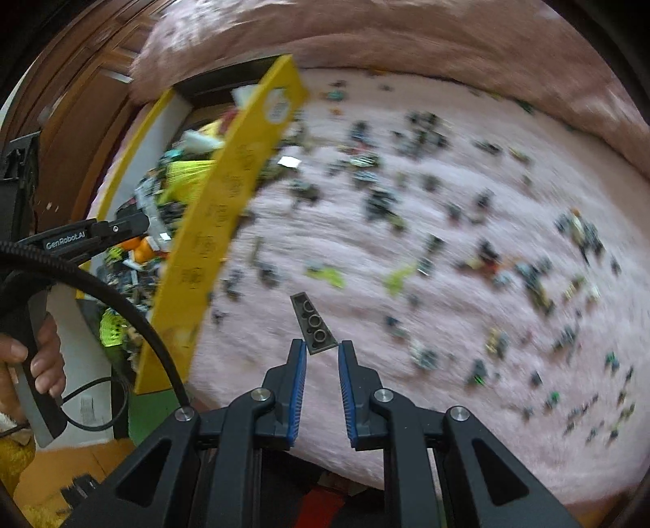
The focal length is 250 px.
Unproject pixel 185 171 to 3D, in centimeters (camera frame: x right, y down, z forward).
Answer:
(-16.3, -12.5, 24.3)

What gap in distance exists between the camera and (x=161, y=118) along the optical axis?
357mm

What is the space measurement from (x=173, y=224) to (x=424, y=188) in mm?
286

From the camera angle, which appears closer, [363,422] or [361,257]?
[363,422]

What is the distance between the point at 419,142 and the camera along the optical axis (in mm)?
244

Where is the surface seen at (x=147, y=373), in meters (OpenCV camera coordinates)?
(-0.196, 0.107, 0.212)

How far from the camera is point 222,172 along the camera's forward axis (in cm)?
23.7

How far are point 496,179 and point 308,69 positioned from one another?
0.352m

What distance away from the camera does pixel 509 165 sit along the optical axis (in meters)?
0.203

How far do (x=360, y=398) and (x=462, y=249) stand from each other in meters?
0.195

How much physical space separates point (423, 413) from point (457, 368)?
162mm

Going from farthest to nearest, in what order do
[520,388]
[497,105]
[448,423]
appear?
[497,105] → [520,388] → [448,423]

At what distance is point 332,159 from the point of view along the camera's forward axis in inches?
10.85

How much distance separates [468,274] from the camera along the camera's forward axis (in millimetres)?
204

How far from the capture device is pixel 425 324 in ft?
0.688

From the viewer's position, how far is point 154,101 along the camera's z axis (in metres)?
0.486

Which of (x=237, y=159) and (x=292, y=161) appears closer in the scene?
(x=237, y=159)

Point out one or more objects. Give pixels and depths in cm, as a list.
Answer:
- grey studded plate (312,323): 12.7 cm
